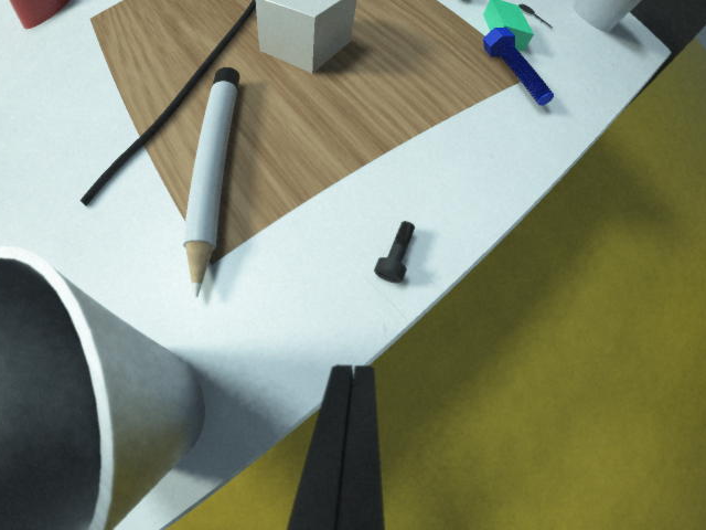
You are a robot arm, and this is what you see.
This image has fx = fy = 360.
The marker at (209, 176) — depth? Tell me briefly. The camera is 175 millimeters from the marker at (209, 176).
Give me the depth of the point at (3, 358). Tell me briefly. Its depth is about 84 millimeters.
Check which of the cup at (47, 401) and the block at (510, 21) is farther from the camera. Tell me briefly. The block.
Depth reading at the point at (571, 474)? Tell me briefly. Somewhere near 719 millimeters.
How far does the point at (70, 404) lie from the point of view of this shot? Tell me briefly. Close to 119 millimeters.
